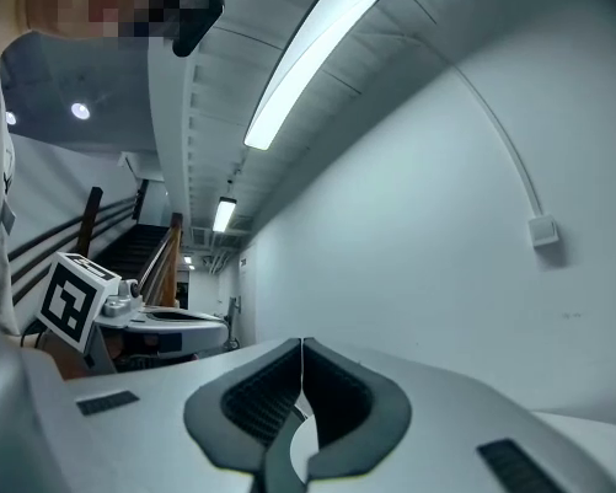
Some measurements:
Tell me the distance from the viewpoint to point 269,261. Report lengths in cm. Its depth is about 217.7 cm.
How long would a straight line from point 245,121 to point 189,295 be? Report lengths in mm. It's about 5026 mm.
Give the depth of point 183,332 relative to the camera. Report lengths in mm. Looks like 133 mm.
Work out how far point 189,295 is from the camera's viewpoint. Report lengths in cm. The depth is 462.8 cm.
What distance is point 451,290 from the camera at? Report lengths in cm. Approximately 57.9 cm.
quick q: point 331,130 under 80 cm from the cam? No
